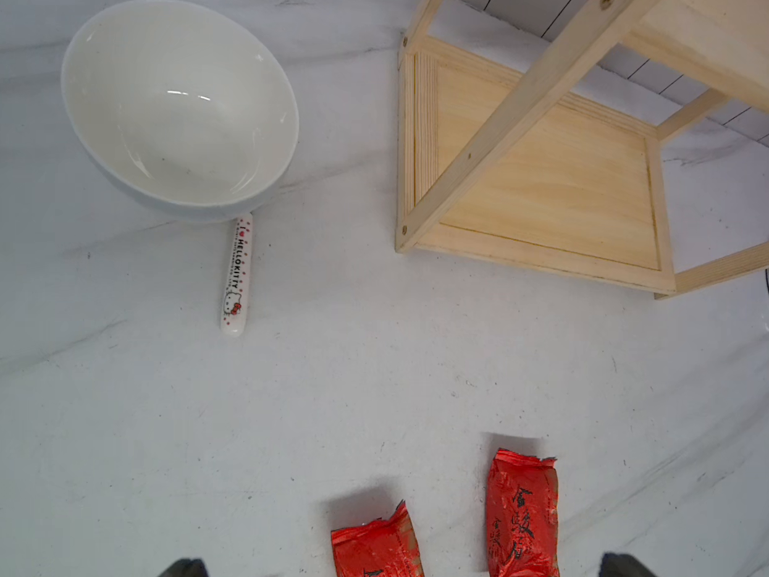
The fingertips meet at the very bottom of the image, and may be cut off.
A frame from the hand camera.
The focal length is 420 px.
Operator: What's nearer the fingertips, the white bowl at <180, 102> or the red tea bag at <377, 556>?
Robot: the red tea bag
